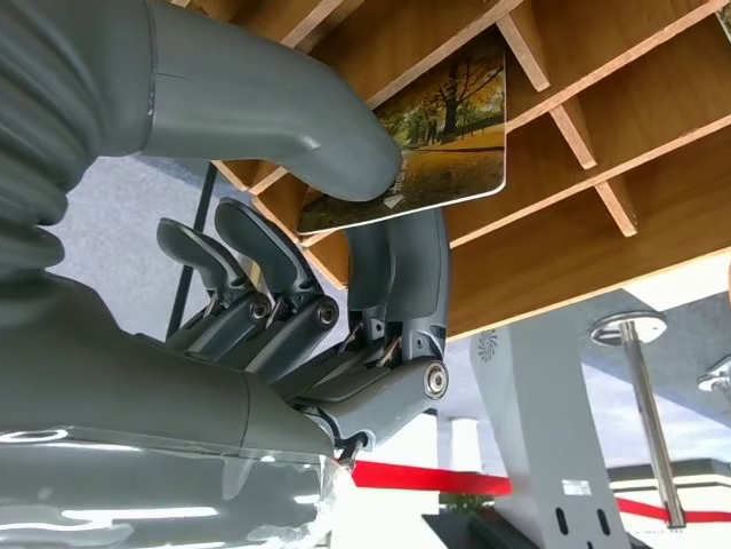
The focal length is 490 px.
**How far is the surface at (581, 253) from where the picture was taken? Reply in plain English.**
Relative to the camera, the surface at (581, 253) sits at a depth of 15.7 centimeters.

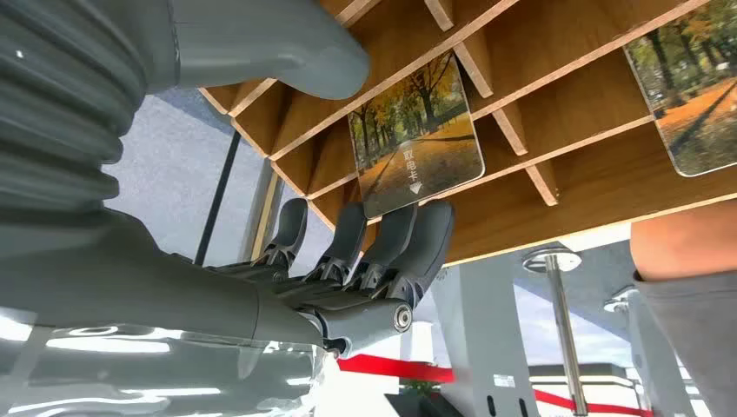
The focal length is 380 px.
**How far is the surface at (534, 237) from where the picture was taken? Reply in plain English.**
Relative to the camera, the surface at (534, 237) sits at a depth of 15.0 centimeters.

